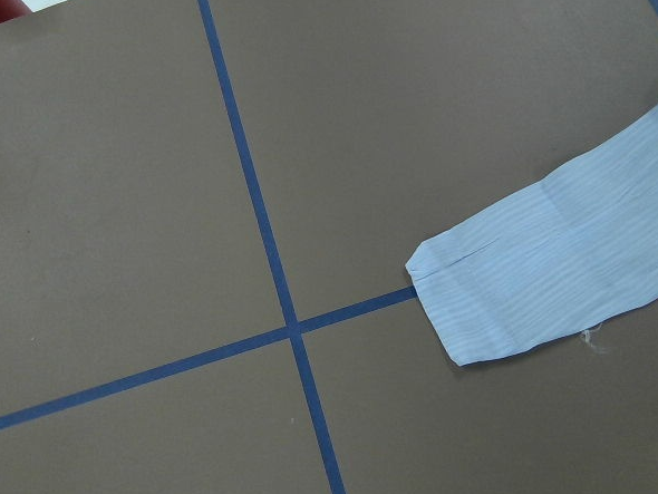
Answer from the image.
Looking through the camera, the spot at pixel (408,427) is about 400 mm away.
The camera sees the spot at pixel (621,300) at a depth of 404 mm.
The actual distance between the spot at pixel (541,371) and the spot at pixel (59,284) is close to 412 mm.
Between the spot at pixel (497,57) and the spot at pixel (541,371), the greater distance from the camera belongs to the spot at pixel (497,57).
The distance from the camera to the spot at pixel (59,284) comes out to 461 mm.
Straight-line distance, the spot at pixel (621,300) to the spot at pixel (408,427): 194 mm.
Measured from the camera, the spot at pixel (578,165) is 437 mm away.
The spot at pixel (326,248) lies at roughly 443 mm from the camera.
